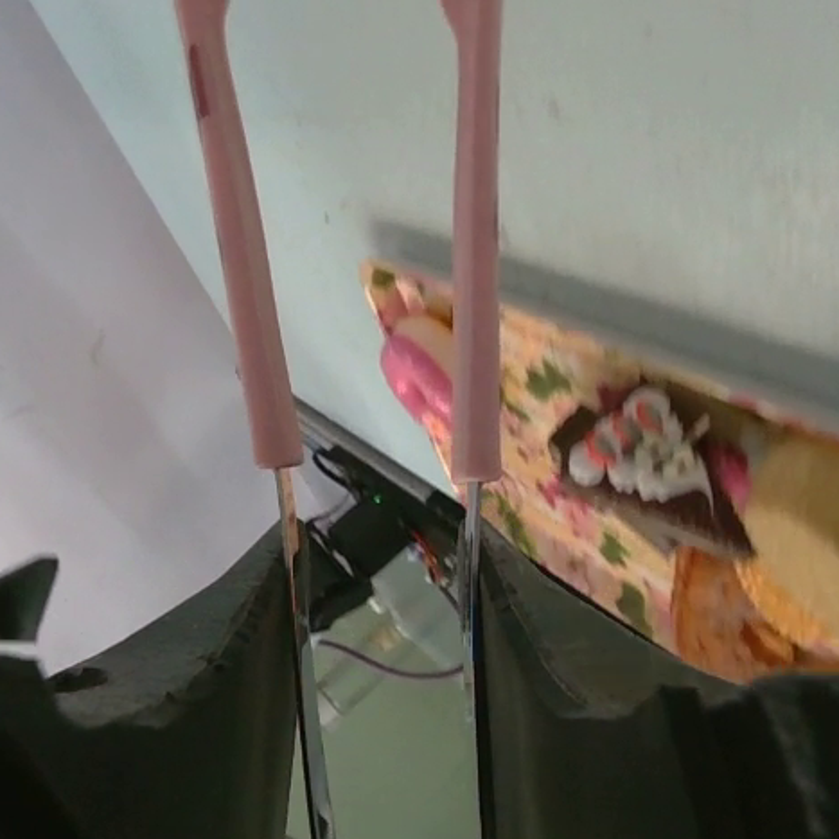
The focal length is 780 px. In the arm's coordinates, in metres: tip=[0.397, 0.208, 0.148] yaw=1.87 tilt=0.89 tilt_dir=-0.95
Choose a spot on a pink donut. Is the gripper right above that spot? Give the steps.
Pink donut: at (419, 345)
Going straight down, the gripper lands at: (819, 162)
Gap right in the picture ~ -0.107 m
Gap up in the picture ~ -0.185 m
Picture right, in the arm's axes = (cos(yaw), sin(yaw)) = (cos(1.87), sin(1.87)) = (-0.295, 0.956)
Picture up, in the arm's axes = (-sin(yaw), cos(yaw)) = (-0.956, -0.295)
Move = gap right * picture right + gap up * picture up = -0.107 * (-0.295, 0.956) + (-0.185) * (-0.956, -0.295) = (0.208, -0.048) m
Goal = tip + move = (0.397, 0.208) + (0.208, -0.048) = (0.605, 0.160) m
Length of the move = sqrt(0.208**2 + (-0.048)**2) = 0.213 m
Lined up (within 0.02 m)? 0.213 >= 0.02, so no
